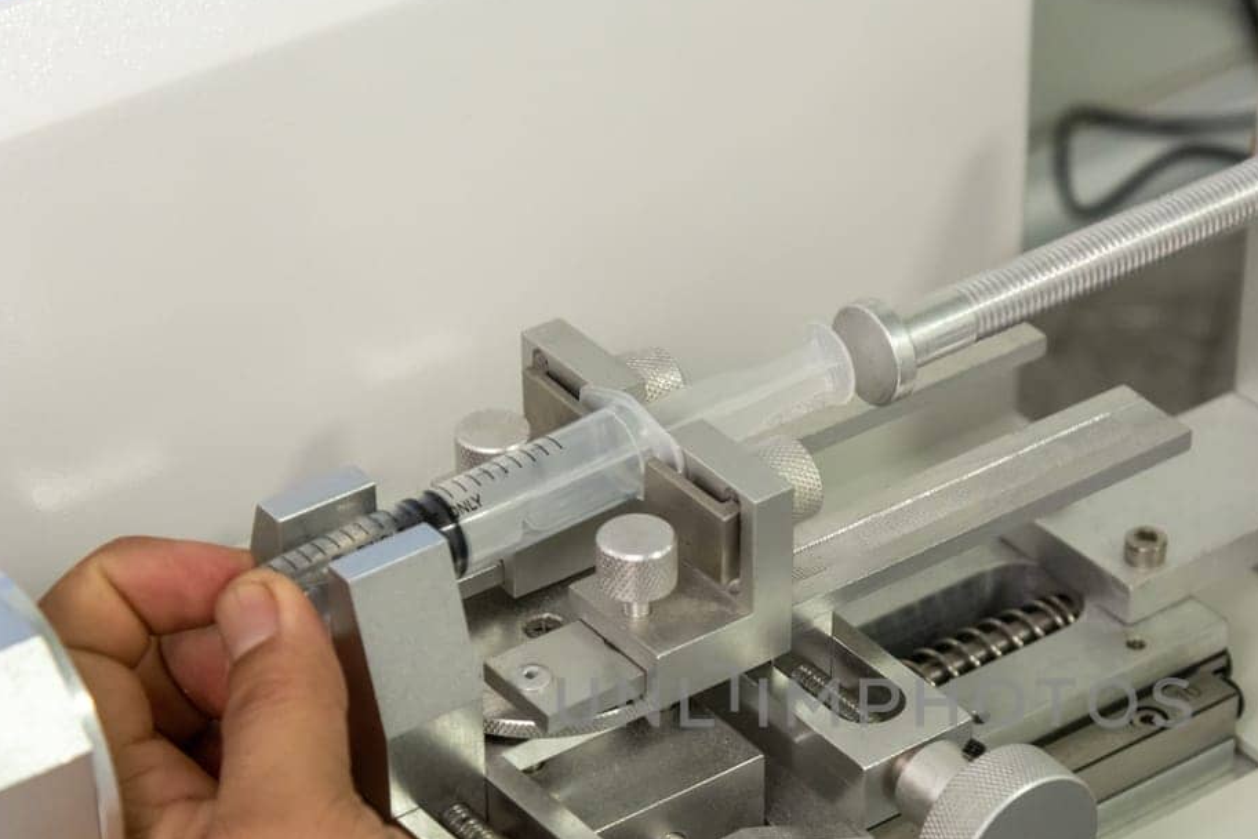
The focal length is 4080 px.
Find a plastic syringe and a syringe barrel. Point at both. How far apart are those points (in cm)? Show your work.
Plastic syringe: pixel (585, 461), depth ≈ 91.5 cm
Syringe barrel: pixel (544, 486), depth ≈ 90.8 cm
Gap in the image plane ≈ 1.1 cm
Depth gap = 91.5 - 90.8 = 0.7 cm
Straight-line distance = √(gap in the image plane² + depth gap²) = √(1.1² + 0.7²) = 1.3 cm
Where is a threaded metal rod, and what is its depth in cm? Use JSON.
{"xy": [1156, 229], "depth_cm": 97.0}
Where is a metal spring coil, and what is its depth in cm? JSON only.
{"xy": [996, 636], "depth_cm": 100.8}
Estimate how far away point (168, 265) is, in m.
0.92
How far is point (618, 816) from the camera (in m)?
0.92
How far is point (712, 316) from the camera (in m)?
1.04
